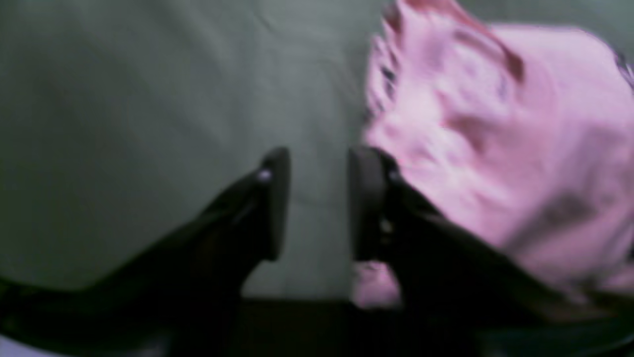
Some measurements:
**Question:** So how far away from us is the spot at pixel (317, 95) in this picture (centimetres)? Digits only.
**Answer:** 21.7

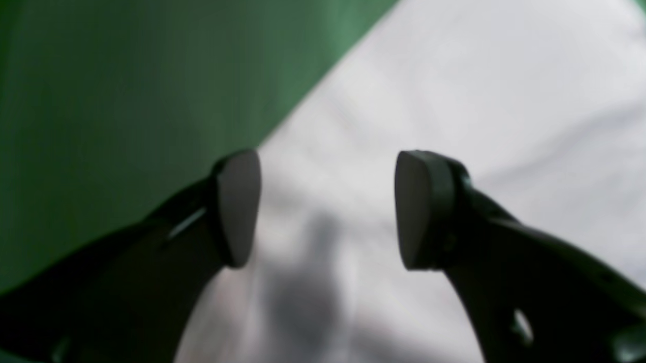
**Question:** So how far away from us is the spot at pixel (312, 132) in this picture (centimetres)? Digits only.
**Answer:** 16.9

